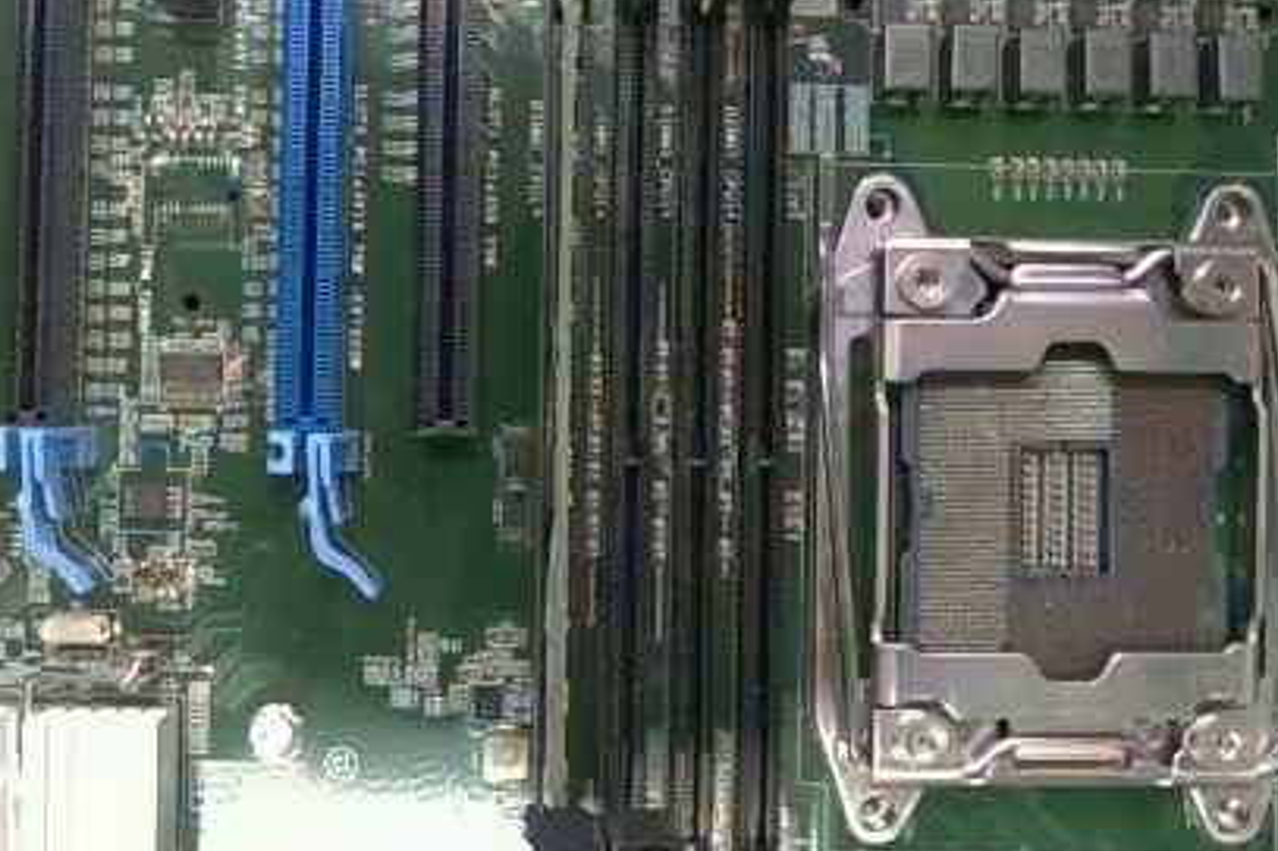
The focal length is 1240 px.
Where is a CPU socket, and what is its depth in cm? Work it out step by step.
Position in the image: (1069, 557)
Opposite edges: (1075, 782), (1080, 242)
Size in the image = sqrt((1080 - 1075)^2 + (782 - 242)^2) = 540 px
Real size ≈ 8.2 cm
Depth = focal length * real size / size in the image = 1240 * 8.2 / 540 = 18.8 cm
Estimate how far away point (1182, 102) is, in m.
0.191
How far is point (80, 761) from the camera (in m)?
0.180
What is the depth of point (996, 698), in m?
0.186
